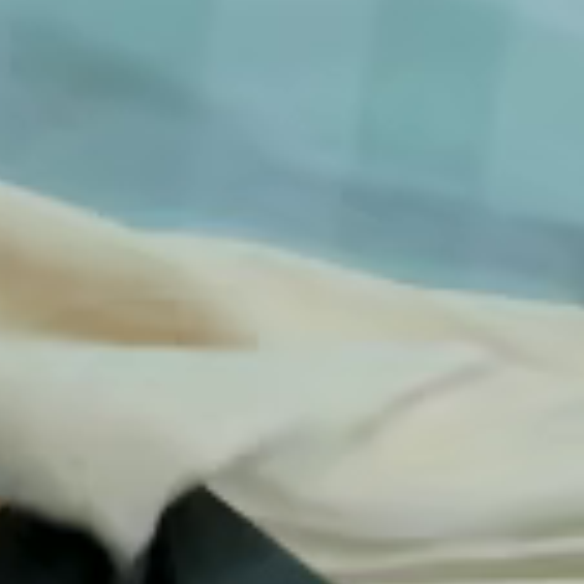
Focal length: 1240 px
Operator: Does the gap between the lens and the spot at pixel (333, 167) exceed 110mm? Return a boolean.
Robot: true
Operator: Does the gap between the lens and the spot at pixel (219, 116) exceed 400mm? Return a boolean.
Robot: false
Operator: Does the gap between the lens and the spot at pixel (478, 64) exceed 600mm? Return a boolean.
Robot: false
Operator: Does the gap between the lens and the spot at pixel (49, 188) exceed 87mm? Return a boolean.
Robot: true
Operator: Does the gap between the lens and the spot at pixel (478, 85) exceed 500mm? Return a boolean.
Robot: false
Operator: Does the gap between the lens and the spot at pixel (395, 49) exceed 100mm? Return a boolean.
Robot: true
